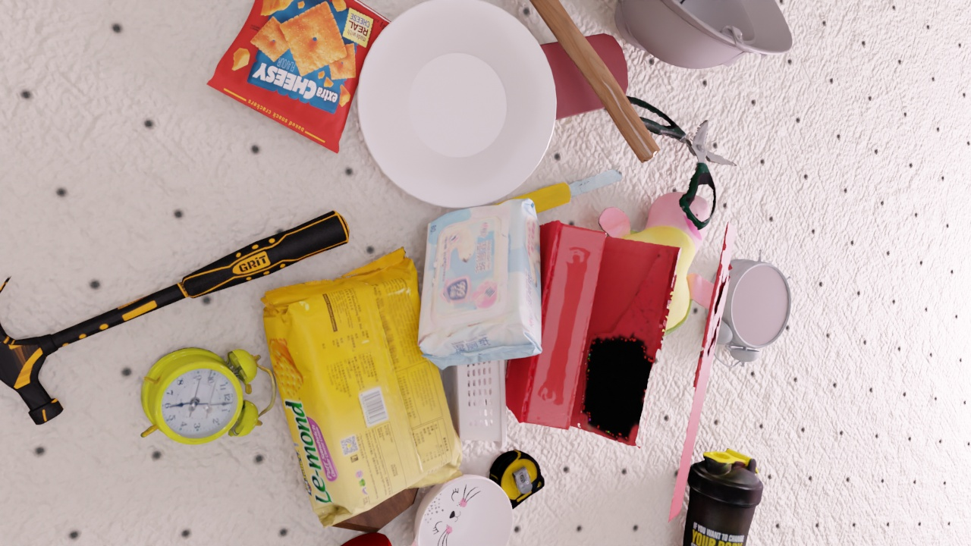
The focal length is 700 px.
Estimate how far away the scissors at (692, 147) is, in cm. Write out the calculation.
Edge pixels: (635, 97), (699, 230)
Actual span across the view ≈ 18.2 cm
Apparent span = √((699 − 635)² + (230 − 97)²) = 148 px
Depth = focal length × actual span ÷ apparent span = 700 × 18.2 ÷ 148 = 86.1 cm
